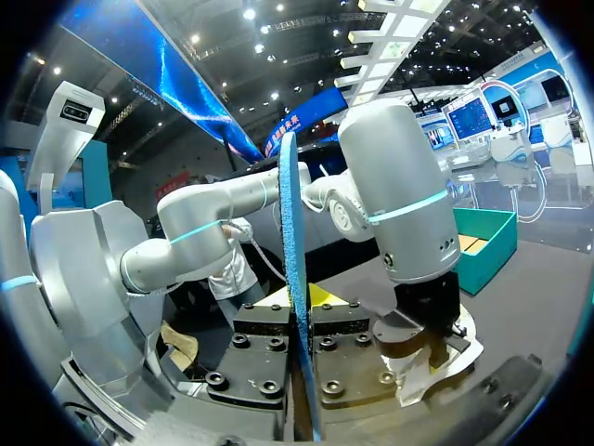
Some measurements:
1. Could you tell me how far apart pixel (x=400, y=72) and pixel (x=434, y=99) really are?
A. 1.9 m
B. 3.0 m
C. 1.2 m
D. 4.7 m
A
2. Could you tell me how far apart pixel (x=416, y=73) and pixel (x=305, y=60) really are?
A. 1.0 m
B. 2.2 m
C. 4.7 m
C
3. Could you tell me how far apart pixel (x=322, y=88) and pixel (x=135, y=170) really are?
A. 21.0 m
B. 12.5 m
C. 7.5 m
C
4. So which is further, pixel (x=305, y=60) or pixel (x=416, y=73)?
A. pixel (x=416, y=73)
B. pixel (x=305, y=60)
A
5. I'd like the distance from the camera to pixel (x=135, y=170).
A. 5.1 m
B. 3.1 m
A
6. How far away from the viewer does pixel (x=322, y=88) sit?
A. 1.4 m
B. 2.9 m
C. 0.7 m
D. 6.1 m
D
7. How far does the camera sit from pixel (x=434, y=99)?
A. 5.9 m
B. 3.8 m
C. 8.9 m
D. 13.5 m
A
